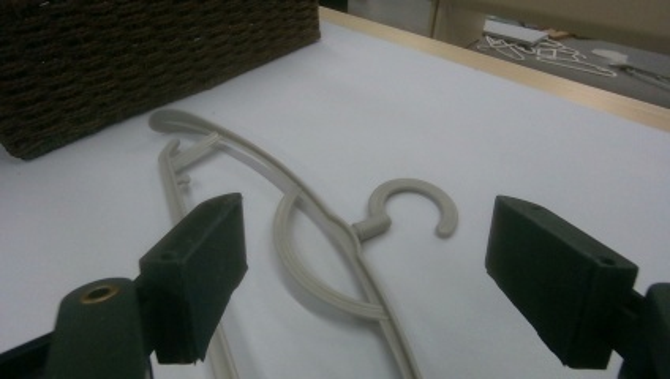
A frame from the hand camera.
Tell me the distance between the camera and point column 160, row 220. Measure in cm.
around 25.4 cm
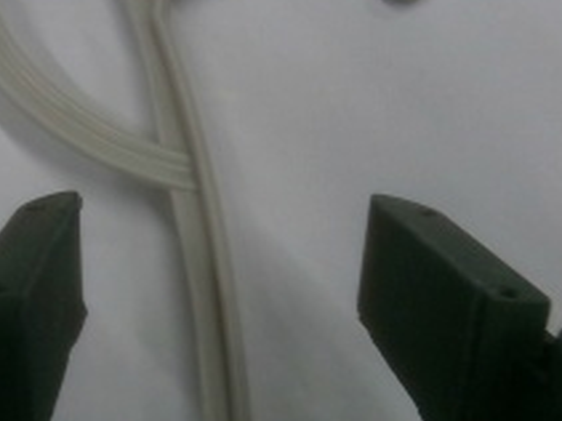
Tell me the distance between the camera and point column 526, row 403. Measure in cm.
around 7.6 cm
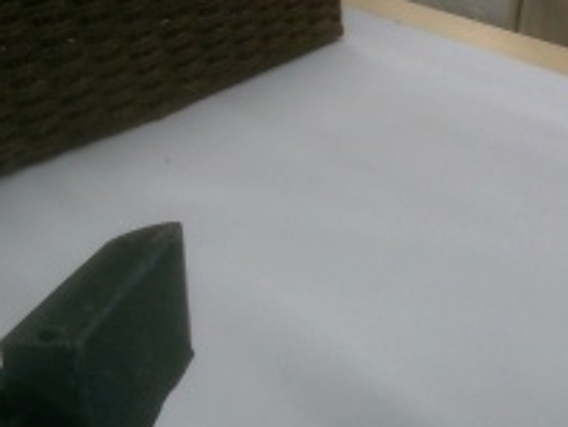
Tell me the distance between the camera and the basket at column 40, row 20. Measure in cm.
around 35.3 cm
